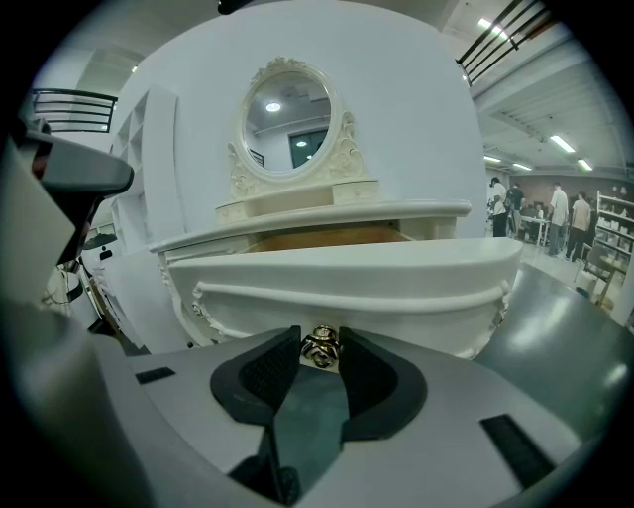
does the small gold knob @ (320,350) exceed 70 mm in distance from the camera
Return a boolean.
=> True
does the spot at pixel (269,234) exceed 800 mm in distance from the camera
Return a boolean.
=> False
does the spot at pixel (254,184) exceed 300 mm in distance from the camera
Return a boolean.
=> True
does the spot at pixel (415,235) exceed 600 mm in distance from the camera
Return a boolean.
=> False
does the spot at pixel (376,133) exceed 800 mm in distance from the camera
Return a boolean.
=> False
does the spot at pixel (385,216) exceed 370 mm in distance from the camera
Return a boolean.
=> False
